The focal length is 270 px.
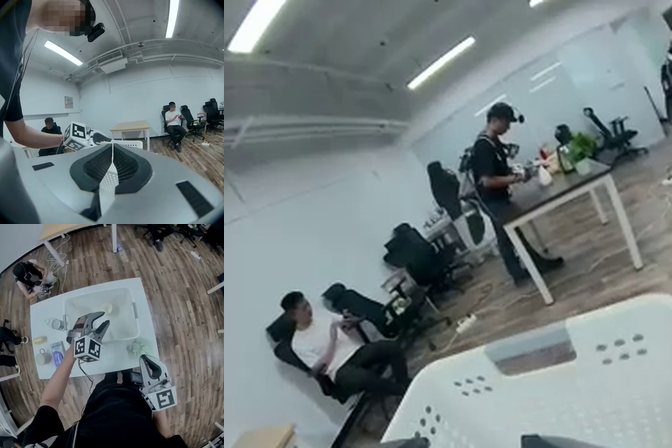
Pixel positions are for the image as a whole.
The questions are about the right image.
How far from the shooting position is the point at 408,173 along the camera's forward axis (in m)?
5.546

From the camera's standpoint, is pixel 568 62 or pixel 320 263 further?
pixel 568 62

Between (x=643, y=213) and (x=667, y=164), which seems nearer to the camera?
(x=643, y=213)

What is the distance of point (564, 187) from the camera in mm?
1683

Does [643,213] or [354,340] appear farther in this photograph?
[643,213]

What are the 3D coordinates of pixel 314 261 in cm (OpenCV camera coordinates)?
(-139.2, 34.0, 271.1)

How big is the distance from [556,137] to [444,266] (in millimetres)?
2922

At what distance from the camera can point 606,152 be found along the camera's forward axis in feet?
14.779

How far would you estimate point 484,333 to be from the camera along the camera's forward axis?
2.168m

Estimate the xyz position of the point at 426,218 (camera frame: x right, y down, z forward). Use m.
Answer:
(-0.399, -0.107, 5.150)

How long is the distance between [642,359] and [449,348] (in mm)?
2345

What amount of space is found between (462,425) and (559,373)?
0.132m

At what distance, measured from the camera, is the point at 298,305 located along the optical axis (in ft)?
6.143

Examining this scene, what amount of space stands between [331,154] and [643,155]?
15.526ft

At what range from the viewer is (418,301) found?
2.733 metres

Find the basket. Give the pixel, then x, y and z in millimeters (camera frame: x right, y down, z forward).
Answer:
(604, 326), at (123, 74, 181)

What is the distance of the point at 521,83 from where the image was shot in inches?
187.36

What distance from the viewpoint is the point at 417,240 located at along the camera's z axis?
377.6 cm
